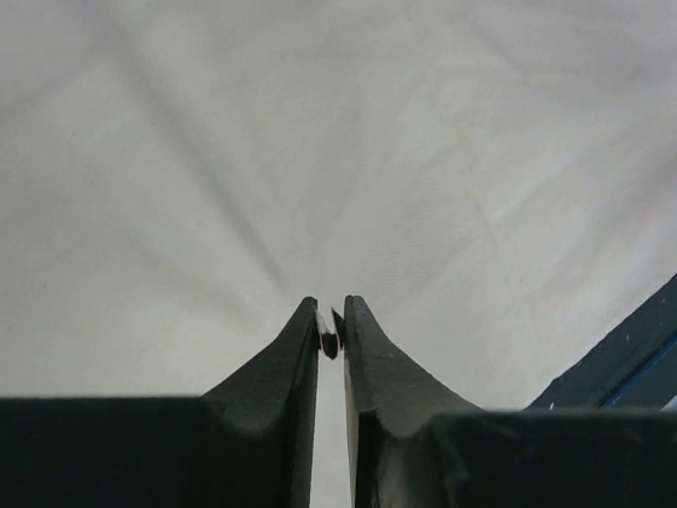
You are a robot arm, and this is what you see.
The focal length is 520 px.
**Question:** The spot at pixel [561, 357]: more than 80 centimetres from the lens or not?
**Answer:** No.

**Question:** Find the depth of the spot at pixel [1, 188]. Use cm.
**Answer:** Roughly 18.7 centimetres.

**Question:** The spot at pixel [162, 140] — depth, in cm?
**Answer:** Roughly 20.5 centimetres.

**Question:** For this image, determine the depth of the spot at pixel [24, 191]. Use cm.
**Answer:** Roughly 19.1 centimetres.

**Question:** How far is the spot at pixel [233, 71] from me, looking through this camera, in cm?
**Answer:** Roughly 20.8 centimetres.

